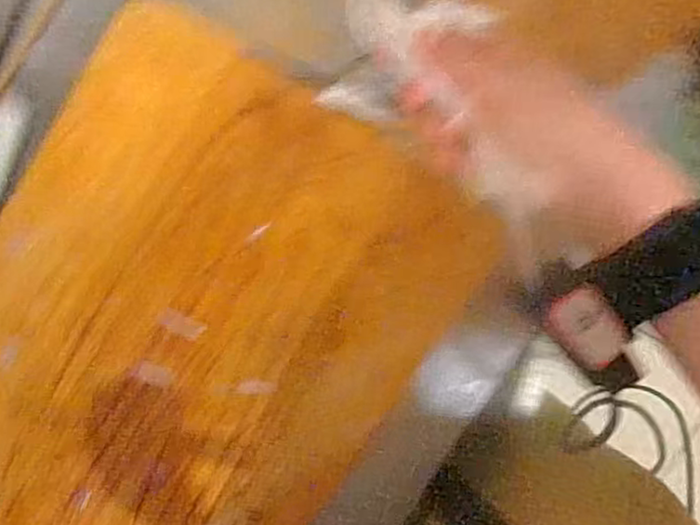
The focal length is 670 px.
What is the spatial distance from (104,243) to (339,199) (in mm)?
171

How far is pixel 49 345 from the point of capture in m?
0.476

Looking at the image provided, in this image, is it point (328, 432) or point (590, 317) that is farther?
point (328, 432)

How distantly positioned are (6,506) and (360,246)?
0.331 m

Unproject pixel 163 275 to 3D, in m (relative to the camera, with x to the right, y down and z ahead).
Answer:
(-0.134, 0.009, 0.472)

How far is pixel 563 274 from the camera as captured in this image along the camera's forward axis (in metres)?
0.332

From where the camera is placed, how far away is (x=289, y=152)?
477mm

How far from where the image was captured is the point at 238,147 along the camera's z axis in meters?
0.481

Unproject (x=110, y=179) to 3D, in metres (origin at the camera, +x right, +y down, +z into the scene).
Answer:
(-0.171, -0.058, 0.471)

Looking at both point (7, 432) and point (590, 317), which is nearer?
point (590, 317)

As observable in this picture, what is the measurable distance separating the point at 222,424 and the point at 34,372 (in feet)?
0.482

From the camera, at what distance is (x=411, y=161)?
1.555ft

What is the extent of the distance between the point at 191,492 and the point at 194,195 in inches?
8.50

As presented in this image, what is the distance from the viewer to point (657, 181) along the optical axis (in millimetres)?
326

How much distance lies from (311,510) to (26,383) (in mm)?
233

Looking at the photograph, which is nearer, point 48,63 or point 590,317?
point 590,317

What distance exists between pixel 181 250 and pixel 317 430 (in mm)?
163

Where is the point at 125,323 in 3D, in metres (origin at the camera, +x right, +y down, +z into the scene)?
(-0.163, 0.044, 0.475)

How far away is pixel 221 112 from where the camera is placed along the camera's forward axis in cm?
48.1

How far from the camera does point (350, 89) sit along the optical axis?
1.570 feet

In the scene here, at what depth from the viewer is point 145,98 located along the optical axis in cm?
47.8
